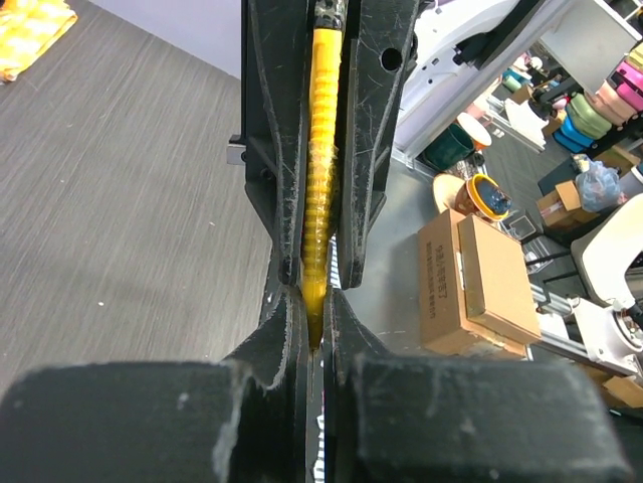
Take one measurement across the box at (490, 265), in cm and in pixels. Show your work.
Actual span: about 21.3 cm
Edge pixels: (480, 218), (506, 336)
Apparent span = sqrt((506 - 480)^2 + (336 - 218)^2) = 121 px
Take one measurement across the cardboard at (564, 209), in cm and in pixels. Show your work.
Actual span: about 32.6 cm
Edge pixels: (551, 192), (576, 226)
Apparent span = sqrt((576 - 551)^2 + (226 - 192)^2) = 42 px
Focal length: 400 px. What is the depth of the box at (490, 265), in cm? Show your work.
Distance = focal length * actual span / apparent span = 400 * 21.3 / 121 = 70.4 cm
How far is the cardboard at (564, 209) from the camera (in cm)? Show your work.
Distance = focal length * actual span / apparent span = 400 * 32.6 / 42 = 310.5 cm
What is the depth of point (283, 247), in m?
0.12
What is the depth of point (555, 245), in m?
3.03
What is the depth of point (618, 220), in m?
2.08
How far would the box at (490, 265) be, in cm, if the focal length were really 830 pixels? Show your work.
Distance = focal length * actual span / apparent span = 830 * 21.3 / 121 = 146.1 cm
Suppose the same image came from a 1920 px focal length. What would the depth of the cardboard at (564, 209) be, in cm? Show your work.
Distance = focal length * actual span / apparent span = 1920 * 32.6 / 42 = 1490.3 cm
